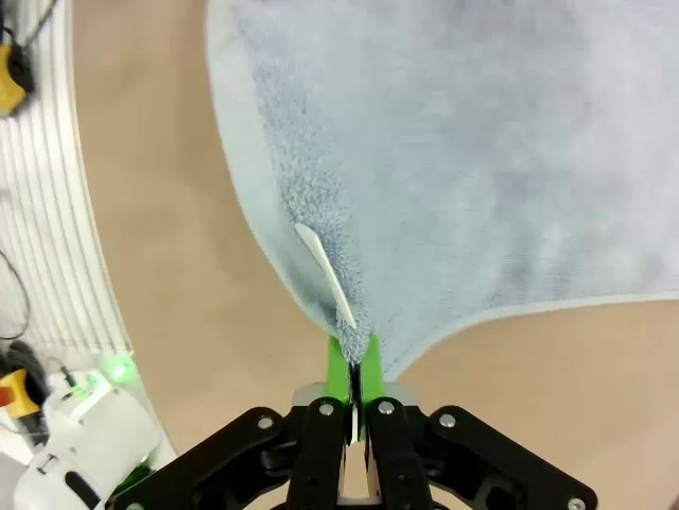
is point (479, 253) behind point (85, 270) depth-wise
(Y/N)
N.
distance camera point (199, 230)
Around 23.2 cm.
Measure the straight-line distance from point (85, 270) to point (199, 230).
Around 30.8 cm.
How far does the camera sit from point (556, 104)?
Around 17.9 cm.
